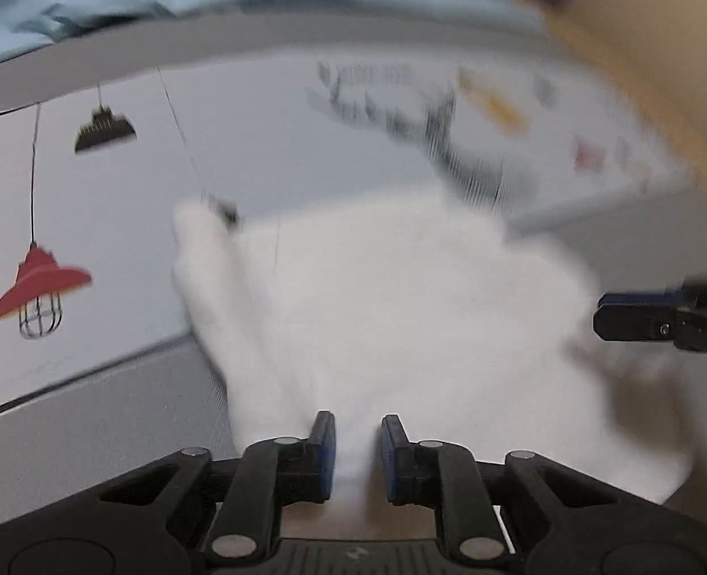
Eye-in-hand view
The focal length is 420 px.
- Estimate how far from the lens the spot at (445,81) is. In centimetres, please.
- Depth: 49.1 centimetres.
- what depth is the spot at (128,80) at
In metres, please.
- It's 0.362 metres away.
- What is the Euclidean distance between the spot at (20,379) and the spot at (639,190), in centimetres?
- Somewhere around 70.2 centimetres.
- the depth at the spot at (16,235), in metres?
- Maybe 0.240 metres.
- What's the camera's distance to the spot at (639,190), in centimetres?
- Depth: 49.3 centimetres.
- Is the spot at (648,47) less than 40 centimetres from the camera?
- No.
